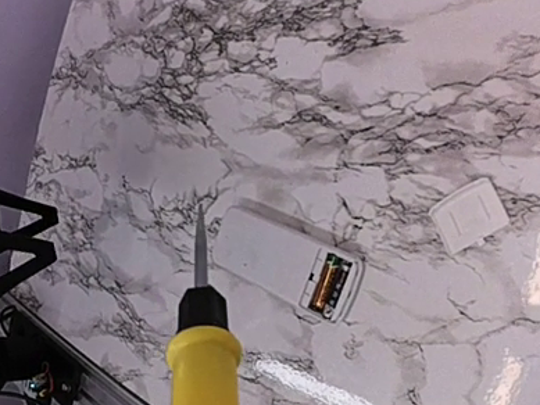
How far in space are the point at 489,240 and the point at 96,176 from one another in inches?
17.59

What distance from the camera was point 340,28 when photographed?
385 mm

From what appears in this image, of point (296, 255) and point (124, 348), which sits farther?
point (124, 348)

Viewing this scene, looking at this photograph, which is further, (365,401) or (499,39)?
(365,401)

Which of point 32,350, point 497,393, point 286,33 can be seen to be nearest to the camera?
point 497,393

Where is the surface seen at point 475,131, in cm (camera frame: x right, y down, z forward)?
(14.5, -5.0, 31.4)

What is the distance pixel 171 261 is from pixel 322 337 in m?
0.181

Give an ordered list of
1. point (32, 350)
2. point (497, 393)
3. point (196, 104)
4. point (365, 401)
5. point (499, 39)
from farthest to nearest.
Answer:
point (32, 350), point (196, 104), point (365, 401), point (499, 39), point (497, 393)

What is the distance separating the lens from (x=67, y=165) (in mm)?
602

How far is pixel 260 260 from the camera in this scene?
15.07 inches

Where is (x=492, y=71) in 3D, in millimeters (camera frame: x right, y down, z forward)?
(160, -92, 310)

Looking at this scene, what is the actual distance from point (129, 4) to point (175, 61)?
14.6 cm

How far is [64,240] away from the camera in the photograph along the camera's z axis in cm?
58.8

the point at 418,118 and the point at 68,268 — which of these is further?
the point at 68,268

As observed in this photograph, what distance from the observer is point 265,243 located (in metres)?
0.381

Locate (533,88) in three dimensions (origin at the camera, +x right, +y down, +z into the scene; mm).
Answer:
(183, -78, 291)

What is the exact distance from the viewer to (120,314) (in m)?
0.501

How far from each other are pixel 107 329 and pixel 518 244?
43.1cm

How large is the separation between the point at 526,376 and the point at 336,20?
31.0cm

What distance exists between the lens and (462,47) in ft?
1.062

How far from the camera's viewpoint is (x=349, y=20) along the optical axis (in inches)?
15.03

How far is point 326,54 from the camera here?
15.39 inches

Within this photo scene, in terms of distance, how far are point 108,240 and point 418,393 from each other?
376 millimetres
